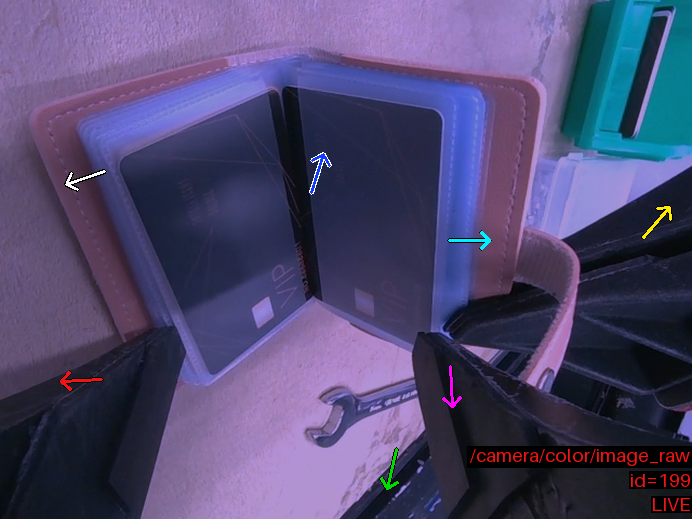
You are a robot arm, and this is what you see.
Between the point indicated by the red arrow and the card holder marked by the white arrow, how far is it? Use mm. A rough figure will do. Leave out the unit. 51
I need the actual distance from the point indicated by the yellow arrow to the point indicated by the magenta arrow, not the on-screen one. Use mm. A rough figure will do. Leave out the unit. 94
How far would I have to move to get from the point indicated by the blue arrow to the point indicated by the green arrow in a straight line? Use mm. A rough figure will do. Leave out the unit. 289
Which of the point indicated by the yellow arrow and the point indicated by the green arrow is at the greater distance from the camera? point indicated by the green arrow
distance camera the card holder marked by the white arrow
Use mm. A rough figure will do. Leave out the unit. 114
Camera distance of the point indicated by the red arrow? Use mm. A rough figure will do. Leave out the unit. 92
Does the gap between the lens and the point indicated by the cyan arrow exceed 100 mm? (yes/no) yes
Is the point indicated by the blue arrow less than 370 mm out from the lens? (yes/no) yes
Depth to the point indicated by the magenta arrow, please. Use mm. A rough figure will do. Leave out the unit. 108
